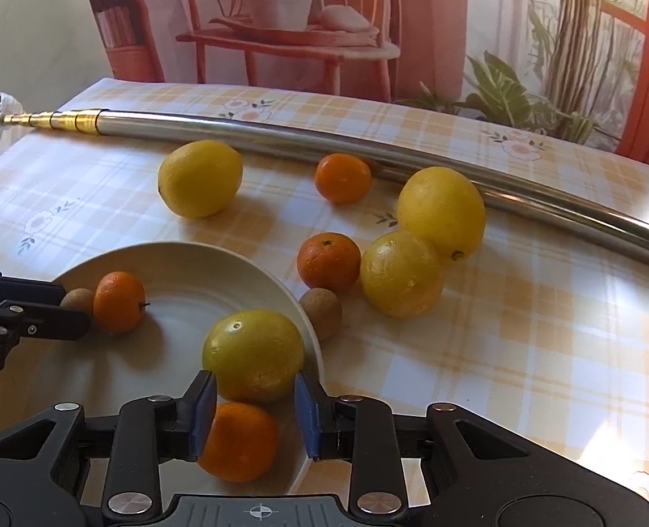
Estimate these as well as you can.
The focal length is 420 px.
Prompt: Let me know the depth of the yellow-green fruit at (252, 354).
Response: 17.4 cm

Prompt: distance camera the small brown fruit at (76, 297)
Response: 21.6 cm

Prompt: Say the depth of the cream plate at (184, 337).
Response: 22.6 cm

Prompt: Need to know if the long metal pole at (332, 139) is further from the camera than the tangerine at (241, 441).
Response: yes

